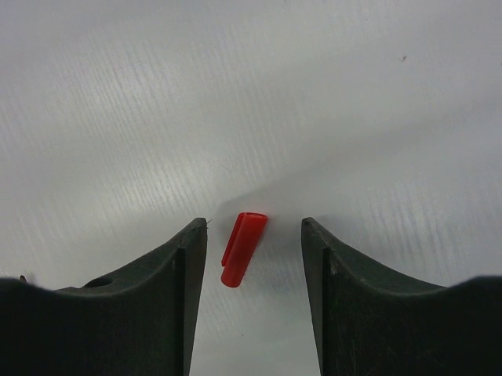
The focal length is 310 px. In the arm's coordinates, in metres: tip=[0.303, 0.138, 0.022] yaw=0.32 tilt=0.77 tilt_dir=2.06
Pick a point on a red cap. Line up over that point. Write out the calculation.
Red cap: at (249, 223)
Where the gripper would land: (254, 223)
Error right in the image: about -0.003 m
Error up in the image: about 0.000 m
Image right, in the arm's axes = (cos(yaw), sin(yaw)) = (cos(0.32), sin(0.32)) = (0.949, 0.315)
Image up, in the arm's axes = (-sin(yaw), cos(yaw)) = (-0.315, 0.949)
Move = error right * image right + error up * image up = -0.003 * (0.949, 0.315) + 0.000 * (-0.315, 0.949) = (-0.003, -0.001) m
Goal = tip + move = (0.303, 0.138) + (-0.003, -0.001) = (0.300, 0.137) m
Distance to move = sqrt((-0.003)^2 + (-0.001)^2) = 0.003 m
Already lined up (within 0.02 m)? 0.003 < 0.02, so yes
